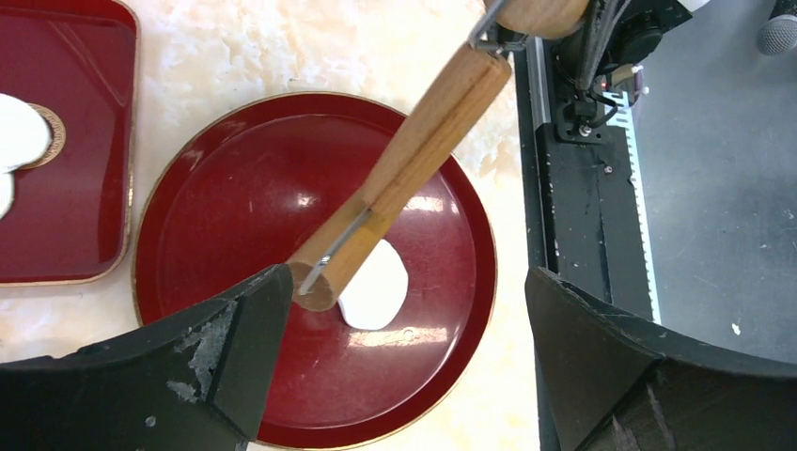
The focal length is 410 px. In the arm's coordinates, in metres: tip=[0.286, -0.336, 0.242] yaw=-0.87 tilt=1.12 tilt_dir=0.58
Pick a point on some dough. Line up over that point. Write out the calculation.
Dough: pixel (372, 298)
Going straight down, the gripper lands at: (348, 305)
Gap right in the picture ≈ 0.021 m
Gap up in the picture ≈ 0.007 m
Picture right, in the arm's axes = (cos(yaw), sin(yaw)) = (cos(-0.87), sin(-0.87)) = (0.645, -0.764)
Picture up, in the arm's axes = (-sin(yaw), cos(yaw)) = (0.764, 0.645)
Move = gap right × picture right + gap up × picture up = 0.021 × (0.645, -0.764) + 0.007 × (0.764, 0.645) = (0.019, -0.012) m
New position = tip + move = (0.286, -0.336) + (0.019, -0.012) = (0.305, -0.348) m
Distance to move = √(0.019² + (-0.012)²) = 0.022 m
Lined up before moving (within 0.02 m)? 0.022 ≥ 0.02, so no
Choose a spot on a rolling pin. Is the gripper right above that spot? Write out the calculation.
Rolling pin: pixel (324, 262)
Going straight down, the gripper lands at: (348, 305)
Gap right in the picture ≈ -0.028 m
Gap up in the picture ≈ 0.010 m
Picture right, in the arm's axes = (cos(yaw), sin(yaw)) = (cos(-0.87), sin(-0.87)) = (0.645, -0.764)
Picture up, in the arm's axes = (-sin(yaw), cos(yaw)) = (0.764, 0.645)
Move = gap right × picture right + gap up × picture up = -0.028 × (0.645, -0.764) + 0.010 × (0.764, 0.645) = (-0.010, 0.028) m
New position = tip + move = (0.286, -0.336) + (-0.010, 0.028) = (0.276, -0.308) m
Distance to move = √((-0.010)² + 0.028²) = 0.030 m
Lined up (within 0.02 m)? 0.030 ≥ 0.02, so no
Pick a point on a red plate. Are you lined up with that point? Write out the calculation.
Red plate: pixel (270, 169)
Going straight down, the gripper lands at: (348, 305)
Gap right in the picture ≈ -0.074 m
Gap up in the picture ≈ 0.119 m
Picture right, in the arm's axes = (cos(yaw), sin(yaw)) = (cos(-0.87), sin(-0.87)) = (0.645, -0.764)
Picture up, in the arm's axes = (-sin(yaw), cos(yaw)) = (0.764, 0.645)
Move = gap right × picture right + gap up × picture up = -0.074 × (0.645, -0.764) + 0.119 × (0.764, 0.645) = (0.043, 0.133) m
New position = tip + move = (0.286, -0.336) + (0.043, 0.133) = (0.329, -0.203) m
Distance to move = √(0.043² + 0.133²) = 0.140 m
Lined up (within 0.02 m)? 0.140 ≥ 0.02, so no
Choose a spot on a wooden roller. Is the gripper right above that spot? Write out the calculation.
Wooden roller: pixel (546, 19)
Going straight down, the gripper lands at: (348, 305)
Gap right in the picture ≈ 0.035 m
Gap up in the picture ≈ 0.078 m
Picture right, in the arm's axes = (cos(yaw), sin(yaw)) = (cos(-0.87), sin(-0.87)) = (0.645, -0.764)
Picture up, in the arm's axes = (-sin(yaw), cos(yaw)) = (0.764, 0.645)
Move = gap right × picture right + gap up × picture up = 0.035 × (0.645, -0.764) + 0.078 × (0.764, 0.645) = (0.082, 0.024) m
New position = tip + move = (0.286, -0.336) + (0.082, 0.024) = (0.368, -0.312) m
Distance to move = √(0.082² + 0.024²) = 0.085 m
Lined up (within 0.02 m)? 0.085 ≥ 0.02, so no
